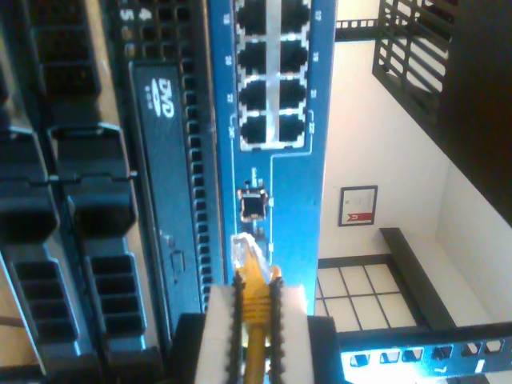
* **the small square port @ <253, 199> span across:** 1.1 cm
